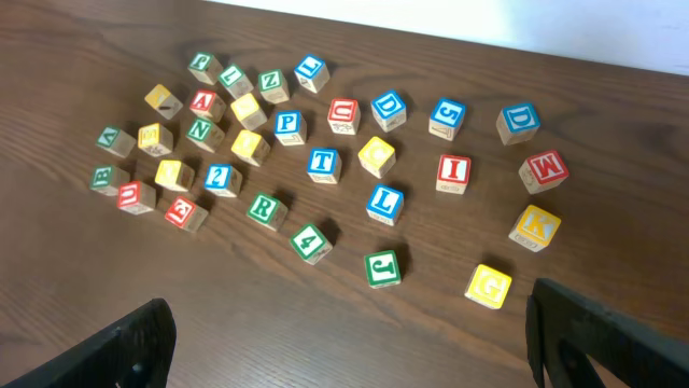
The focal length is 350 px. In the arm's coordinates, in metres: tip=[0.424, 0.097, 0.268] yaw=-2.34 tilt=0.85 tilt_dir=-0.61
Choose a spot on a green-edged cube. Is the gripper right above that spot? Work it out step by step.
Green-edged cube: at (383, 274)
Where the gripper would land: (393, 336)
Gap right in the picture ≈ -0.004 m
Gap up in the picture ≈ 0.055 m
Picture right, in the arm's axes = (cos(yaw), sin(yaw)) = (cos(-2.34), sin(-2.34)) = (-0.696, -0.718)
Picture up, in the arm's axes = (-sin(yaw), cos(yaw)) = (0.718, -0.696)
Move = gap right × picture right + gap up × picture up = -0.004 × (-0.696, -0.718) + 0.055 × (0.718, -0.696) = (0.042, -0.035) m
Goal = tip + move = (0.424, 0.097) + (0.042, -0.035) = (0.466, 0.062) m
Distance to move = √(0.042² + (-0.035)²) = 0.055 m
Lined up (within 0.02 m)? 0.055 ≥ 0.02, so no
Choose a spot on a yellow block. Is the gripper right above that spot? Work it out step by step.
Yellow block: at (489, 286)
Where the gripper would land: (393, 336)
Gap right in the picture ≈ 0.090 m
Gap up in the picture ≈ 0.041 m
Picture right, in the arm's axes = (cos(yaw), sin(yaw)) = (cos(-2.34), sin(-2.34)) = (-0.696, -0.718)
Picture up, in the arm's axes = (-sin(yaw), cos(yaw)) = (0.718, -0.696)
Move = gap right × picture right + gap up × picture up = 0.090 × (-0.696, -0.718) + 0.041 × (0.718, -0.696) = (-0.033, -0.093) m
Goal = tip + move = (0.424, 0.097) + (-0.033, -0.093) = (0.391, 0.004) m
Distance to move = √((-0.033)² + (-0.093)²) = 0.099 m
Lined up (within 0.02 m)? 0.099 ≥ 0.02, so no
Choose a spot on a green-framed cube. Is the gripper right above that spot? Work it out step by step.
Green-framed cube: at (266, 211)
Where the gripper would land: (393, 336)
Gap right in the picture ≈ -0.129 m
Gap up in the picture ≈ 0.126 m
Picture right, in the arm's axes = (cos(yaw), sin(yaw)) = (cos(-2.34), sin(-2.34)) = (-0.696, -0.718)
Picture up, in the arm's axes = (-sin(yaw), cos(yaw)) = (0.718, -0.696)
Move = gap right × picture right + gap up × picture up = -0.129 × (-0.696, -0.718) + 0.126 × (0.718, -0.696) = (0.180, 0.005) m
Goal = tip + move = (0.424, 0.097) + (0.180, 0.005) = (0.604, 0.102) m
Distance to move = √(0.180² + 0.005²) = 0.180 m
Lined up (within 0.02 m)? 0.180 ≥ 0.02, so no
